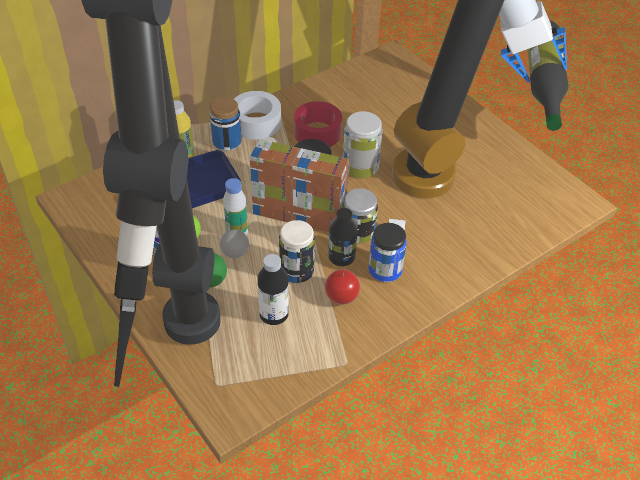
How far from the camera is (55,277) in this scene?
221.4 cm

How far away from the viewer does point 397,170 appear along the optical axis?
1.77 meters

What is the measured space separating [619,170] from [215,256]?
2032mm

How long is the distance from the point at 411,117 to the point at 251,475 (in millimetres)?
1114

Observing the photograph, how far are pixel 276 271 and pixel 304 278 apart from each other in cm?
15.3

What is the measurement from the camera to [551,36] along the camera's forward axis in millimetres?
1680

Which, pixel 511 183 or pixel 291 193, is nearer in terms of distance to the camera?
pixel 291 193

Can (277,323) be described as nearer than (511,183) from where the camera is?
Yes

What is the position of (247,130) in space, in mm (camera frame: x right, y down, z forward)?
(-161, -243, 1862)

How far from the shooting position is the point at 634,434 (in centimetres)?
237.4

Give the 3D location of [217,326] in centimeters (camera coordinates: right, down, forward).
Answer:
(-18.6, 15.7, 151.9)

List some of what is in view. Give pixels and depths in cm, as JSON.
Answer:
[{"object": "bottle", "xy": [235, 206], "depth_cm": 160.7}]

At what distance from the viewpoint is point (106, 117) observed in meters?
1.98

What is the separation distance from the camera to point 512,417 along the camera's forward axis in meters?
2.40

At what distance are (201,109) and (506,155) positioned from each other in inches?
31.07

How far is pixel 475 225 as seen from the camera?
1.72m

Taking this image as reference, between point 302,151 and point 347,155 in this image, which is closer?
point 302,151

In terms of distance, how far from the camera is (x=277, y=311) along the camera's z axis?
1.51m
